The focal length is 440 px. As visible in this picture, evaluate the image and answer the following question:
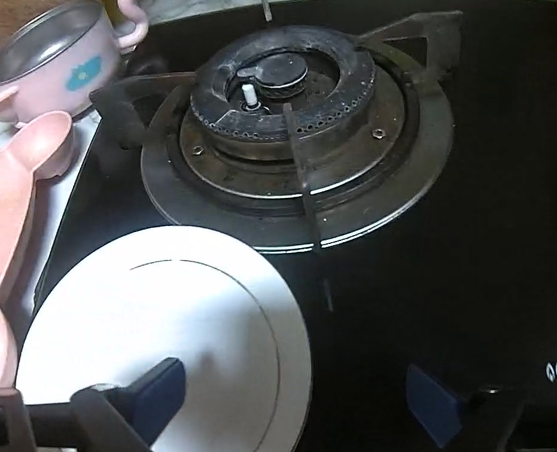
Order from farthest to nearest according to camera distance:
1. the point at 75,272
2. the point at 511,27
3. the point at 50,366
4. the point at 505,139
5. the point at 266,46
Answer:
1. the point at 511,27
2. the point at 266,46
3. the point at 505,139
4. the point at 75,272
5. the point at 50,366

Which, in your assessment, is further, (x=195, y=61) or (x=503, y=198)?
(x=195, y=61)

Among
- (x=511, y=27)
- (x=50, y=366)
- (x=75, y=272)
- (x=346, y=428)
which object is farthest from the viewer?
(x=511, y=27)

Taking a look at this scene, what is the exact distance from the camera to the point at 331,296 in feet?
0.732

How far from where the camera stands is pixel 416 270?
22.3cm

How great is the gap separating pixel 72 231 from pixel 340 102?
0.193 meters

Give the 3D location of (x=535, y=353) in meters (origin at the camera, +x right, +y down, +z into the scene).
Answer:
(0.127, 0.061, 0.187)

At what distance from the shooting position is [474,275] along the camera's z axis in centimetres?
21.6

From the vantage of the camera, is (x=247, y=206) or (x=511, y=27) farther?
(x=511, y=27)

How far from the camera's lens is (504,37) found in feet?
1.052

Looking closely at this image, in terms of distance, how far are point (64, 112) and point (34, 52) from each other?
0.362 feet

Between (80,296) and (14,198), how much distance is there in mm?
142

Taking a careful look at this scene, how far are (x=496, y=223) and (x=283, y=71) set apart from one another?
15.5cm

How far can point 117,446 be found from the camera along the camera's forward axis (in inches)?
2.61

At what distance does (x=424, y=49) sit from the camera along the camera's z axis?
26.5 cm

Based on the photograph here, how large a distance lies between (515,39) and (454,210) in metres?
0.200

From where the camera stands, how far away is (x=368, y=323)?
0.212 meters

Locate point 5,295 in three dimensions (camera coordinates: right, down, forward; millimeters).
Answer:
(-166, 39, 232)

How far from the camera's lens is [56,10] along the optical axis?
0.356 m

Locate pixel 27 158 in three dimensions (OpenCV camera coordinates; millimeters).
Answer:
(-203, -58, 318)

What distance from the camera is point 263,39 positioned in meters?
0.289

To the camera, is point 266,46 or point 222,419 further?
point 266,46

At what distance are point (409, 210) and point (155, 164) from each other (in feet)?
0.548
